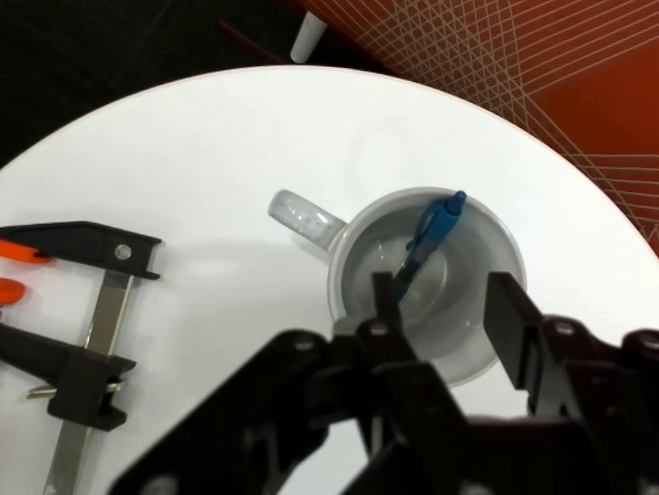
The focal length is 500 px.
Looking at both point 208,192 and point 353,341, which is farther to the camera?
point 208,192

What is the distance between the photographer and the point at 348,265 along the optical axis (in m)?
0.23

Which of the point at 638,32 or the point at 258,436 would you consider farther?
the point at 638,32

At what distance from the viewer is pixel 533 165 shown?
1.111 ft

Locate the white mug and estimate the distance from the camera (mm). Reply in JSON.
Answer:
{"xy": [484, 248], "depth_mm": 234}

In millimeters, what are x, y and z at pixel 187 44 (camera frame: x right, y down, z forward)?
(-295, -422, 1062)

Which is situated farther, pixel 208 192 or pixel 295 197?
pixel 208 192

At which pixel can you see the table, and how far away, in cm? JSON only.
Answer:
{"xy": [235, 152], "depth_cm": 33.7}

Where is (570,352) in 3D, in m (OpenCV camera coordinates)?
(0.055, 0.024, 0.113)

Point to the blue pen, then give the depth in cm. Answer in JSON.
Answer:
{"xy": [432, 232], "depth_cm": 22.5}

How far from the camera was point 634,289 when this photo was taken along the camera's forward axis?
0.34m

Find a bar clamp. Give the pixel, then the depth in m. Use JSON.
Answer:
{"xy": [82, 377], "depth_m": 0.310}

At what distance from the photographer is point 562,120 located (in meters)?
0.65

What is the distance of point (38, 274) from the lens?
0.33 meters

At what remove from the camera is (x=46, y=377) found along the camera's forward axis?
1.030 ft

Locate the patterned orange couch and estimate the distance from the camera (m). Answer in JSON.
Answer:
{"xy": [653, 110], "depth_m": 0.646}

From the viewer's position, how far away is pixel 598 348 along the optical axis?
11.8 cm

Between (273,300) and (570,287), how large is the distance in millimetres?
200

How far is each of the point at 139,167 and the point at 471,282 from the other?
0.22 m

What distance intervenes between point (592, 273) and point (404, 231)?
6.12 inches

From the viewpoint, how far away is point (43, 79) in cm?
105.6

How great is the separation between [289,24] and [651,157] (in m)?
0.75
